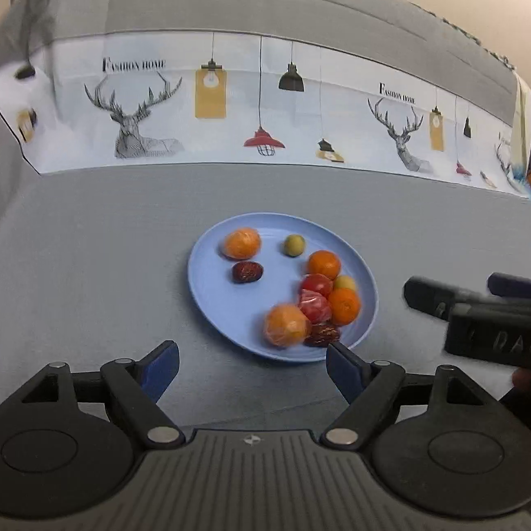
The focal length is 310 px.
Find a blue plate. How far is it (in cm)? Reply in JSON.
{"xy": [237, 309], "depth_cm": 29.1}
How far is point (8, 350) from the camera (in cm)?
20.8
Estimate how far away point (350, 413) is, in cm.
6.9
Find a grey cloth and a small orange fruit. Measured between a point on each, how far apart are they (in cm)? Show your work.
Grey cloth: at (69, 266), depth ≈ 29.0 cm
Small orange fruit: at (344, 299), depth ≈ 28.2 cm
Difference across the image ≈ 29.0 cm
Depth difference = 29.0 - 28.2 = 0.8 cm
Total distance = √(difference across the image² + depth difference²) = √(29.0² + 0.8²) = 29.0 cm
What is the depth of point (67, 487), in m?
0.04
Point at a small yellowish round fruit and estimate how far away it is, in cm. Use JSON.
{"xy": [294, 244], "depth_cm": 34.5}
